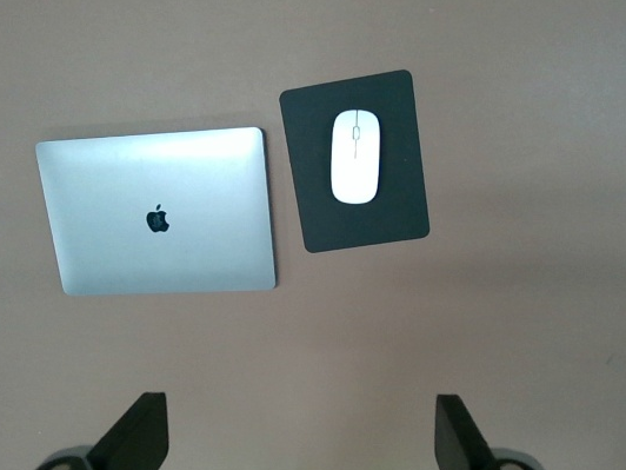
Query: Hey, how wide's the white mouse near (x=355, y=137)?
Result: 5.7cm
Query: How wide should I open the fingers to get around the silver laptop near (x=157, y=213)?
Result: 21.1cm
Query: Which of these two is the bigger thing: the silver laptop near (x=157, y=213), the white mouse near (x=355, y=137)?
Result: The silver laptop
Query: Give me the depth of the white mouse near (x=355, y=137).
Result: 55.1cm
